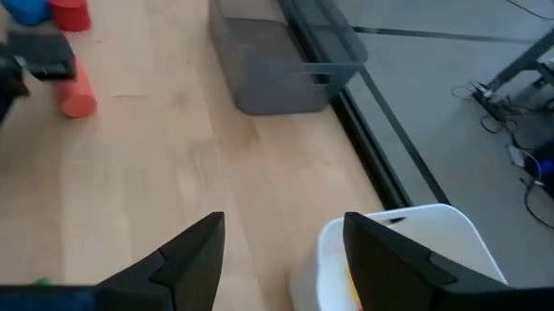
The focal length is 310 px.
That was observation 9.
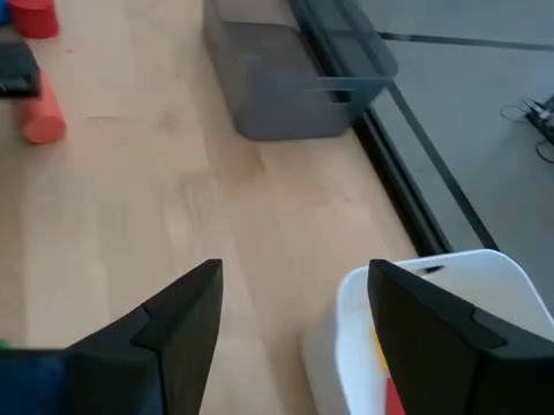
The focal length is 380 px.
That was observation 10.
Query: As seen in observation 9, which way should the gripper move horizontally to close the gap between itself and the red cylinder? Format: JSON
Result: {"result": "left"}
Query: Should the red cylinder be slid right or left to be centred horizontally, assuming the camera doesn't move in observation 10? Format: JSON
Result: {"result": "right"}
